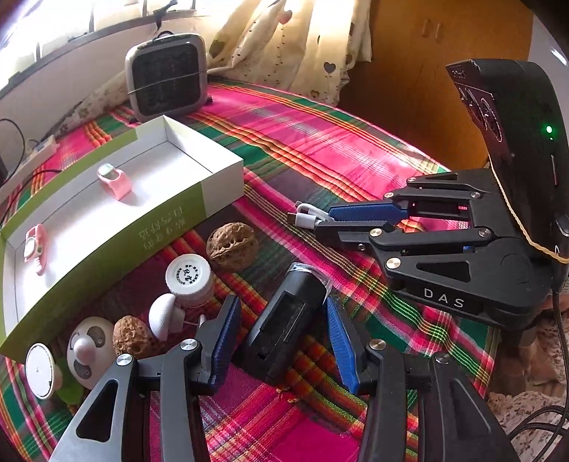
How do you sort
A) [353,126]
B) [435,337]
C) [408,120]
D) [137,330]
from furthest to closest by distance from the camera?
[408,120], [353,126], [435,337], [137,330]

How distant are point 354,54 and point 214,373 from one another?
3.440ft

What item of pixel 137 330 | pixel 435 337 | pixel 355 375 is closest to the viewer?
pixel 355 375

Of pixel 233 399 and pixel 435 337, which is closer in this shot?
pixel 233 399

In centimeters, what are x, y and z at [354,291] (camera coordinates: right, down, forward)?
(4.6, 3.9, 13.8)

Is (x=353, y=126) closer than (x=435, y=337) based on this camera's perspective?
No

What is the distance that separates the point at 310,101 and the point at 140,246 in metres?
0.379

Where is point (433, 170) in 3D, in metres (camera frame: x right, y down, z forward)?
(0.212, -0.089, 0.267)

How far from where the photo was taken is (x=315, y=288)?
11.6 centimetres

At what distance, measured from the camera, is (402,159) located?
0.267m

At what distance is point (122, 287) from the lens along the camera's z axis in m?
0.119

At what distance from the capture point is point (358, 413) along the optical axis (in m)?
0.088

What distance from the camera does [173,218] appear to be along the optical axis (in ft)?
0.439

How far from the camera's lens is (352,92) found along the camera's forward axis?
2.749 feet

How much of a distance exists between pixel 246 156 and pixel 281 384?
7.96 inches

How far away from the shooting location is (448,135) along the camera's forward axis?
0.687m

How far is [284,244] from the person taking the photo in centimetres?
15.6

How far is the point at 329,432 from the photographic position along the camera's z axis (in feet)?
0.265

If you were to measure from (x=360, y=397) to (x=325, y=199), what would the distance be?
152 mm

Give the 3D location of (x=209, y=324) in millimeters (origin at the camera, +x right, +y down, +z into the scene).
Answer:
(-32, 40, 88)

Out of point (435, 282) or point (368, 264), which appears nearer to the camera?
point (435, 282)

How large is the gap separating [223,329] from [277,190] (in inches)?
5.18

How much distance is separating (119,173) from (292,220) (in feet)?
0.524
